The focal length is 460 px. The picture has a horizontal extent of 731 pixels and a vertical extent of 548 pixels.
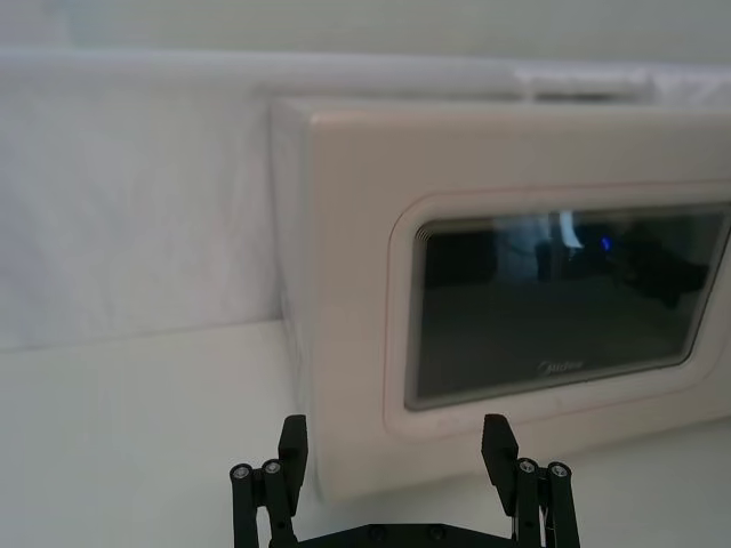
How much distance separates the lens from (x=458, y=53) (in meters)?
0.60

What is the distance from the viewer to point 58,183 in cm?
42.3

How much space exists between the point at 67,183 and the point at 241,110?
0.583 ft

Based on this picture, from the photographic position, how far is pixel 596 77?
54.6cm

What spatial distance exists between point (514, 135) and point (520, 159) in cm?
1.3

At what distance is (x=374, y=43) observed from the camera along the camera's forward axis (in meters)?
0.56

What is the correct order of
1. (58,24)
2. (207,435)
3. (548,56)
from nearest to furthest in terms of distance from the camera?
(207,435)
(58,24)
(548,56)

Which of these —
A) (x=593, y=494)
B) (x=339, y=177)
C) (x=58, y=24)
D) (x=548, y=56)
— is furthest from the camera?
(x=548, y=56)

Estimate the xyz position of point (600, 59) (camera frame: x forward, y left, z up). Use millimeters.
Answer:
(683, -351, 326)

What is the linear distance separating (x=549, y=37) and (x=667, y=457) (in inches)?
22.16

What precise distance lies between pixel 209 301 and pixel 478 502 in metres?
0.35

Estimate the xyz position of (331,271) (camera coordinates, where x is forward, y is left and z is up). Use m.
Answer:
(0.226, 0.019, 0.001)

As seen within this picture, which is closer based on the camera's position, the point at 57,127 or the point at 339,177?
the point at 339,177

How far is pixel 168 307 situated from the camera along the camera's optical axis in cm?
50.5

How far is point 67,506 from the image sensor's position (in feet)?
1.01

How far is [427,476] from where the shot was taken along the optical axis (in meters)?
0.31

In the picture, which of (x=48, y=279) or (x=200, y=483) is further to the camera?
(x=48, y=279)

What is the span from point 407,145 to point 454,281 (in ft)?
0.27

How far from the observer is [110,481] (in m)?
0.33

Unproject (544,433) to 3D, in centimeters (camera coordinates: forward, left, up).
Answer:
(31.9, -12.3, -11.3)

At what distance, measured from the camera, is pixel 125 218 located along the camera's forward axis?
454mm

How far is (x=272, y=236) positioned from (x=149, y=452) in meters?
0.25

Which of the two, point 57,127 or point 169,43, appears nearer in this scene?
point 57,127
